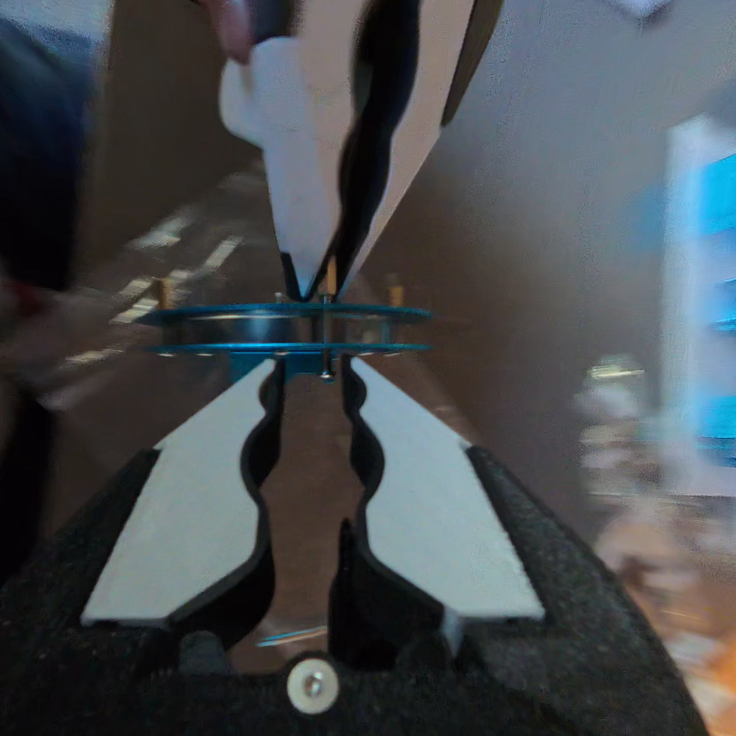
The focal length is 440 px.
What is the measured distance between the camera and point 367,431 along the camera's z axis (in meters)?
0.099

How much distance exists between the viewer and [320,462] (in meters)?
0.251

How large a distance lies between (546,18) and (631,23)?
92 millimetres

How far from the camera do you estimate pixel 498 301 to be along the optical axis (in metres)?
0.320

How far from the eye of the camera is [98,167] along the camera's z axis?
213 millimetres

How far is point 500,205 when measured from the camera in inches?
12.91

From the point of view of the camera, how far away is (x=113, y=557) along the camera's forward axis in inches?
2.52

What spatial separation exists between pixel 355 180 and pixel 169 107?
0.155 meters

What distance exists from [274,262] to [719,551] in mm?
431

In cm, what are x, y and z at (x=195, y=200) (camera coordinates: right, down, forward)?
(-9.4, -8.9, 23.3)

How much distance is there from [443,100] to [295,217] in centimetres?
6.0

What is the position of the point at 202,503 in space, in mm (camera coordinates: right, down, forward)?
(-31, 25, 76)

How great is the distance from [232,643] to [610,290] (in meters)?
0.378

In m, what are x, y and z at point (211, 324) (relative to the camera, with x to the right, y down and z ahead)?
(-0.047, -0.012, 0.127)

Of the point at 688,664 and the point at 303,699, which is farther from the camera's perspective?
the point at 688,664

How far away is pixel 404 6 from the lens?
0.428 ft

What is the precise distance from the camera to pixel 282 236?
0.433 ft

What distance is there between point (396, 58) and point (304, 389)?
15.9 cm

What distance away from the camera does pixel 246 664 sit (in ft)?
0.728
